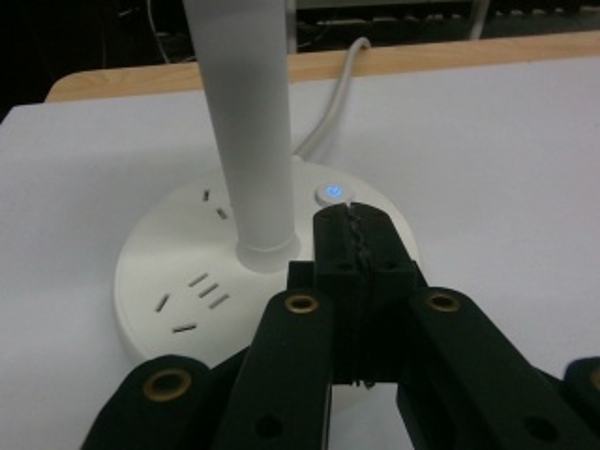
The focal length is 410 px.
- depth of the small button at column 330, row 192: 173 millimeters.
- depth of the upright white post at column 248, row 120: 106 millimeters.
- depth of the spot at pixel column 6, row 92: 1097 millimeters.
- depth of the spot at pixel column 0, row 357: 156 millimeters.
- depth of the spot at pixel column 201, row 227: 162 millimeters.
